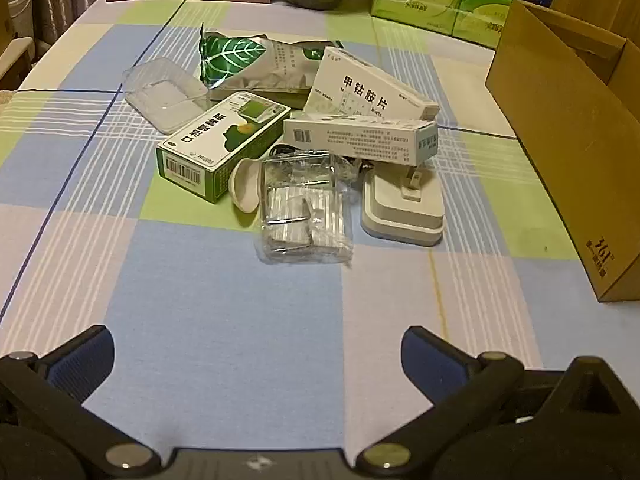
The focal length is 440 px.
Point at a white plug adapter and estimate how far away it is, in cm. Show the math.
Location: (404, 204)
Endpoints: (361, 201), (444, 208)
Apparent span = √((444 - 361)² + (208 - 201)²) = 83 px
Physical span ≈ 6.2 cm
Distance from the camera = focal length · physical span / apparent span = 440 · 6.2 / 83 = 32.9 cm
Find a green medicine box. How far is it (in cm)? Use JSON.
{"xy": [218, 145], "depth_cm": 33.1}
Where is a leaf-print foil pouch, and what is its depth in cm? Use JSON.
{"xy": [250, 62], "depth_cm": 39.0}
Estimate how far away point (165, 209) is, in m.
0.324
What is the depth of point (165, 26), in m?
0.538
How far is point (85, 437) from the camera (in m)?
0.063
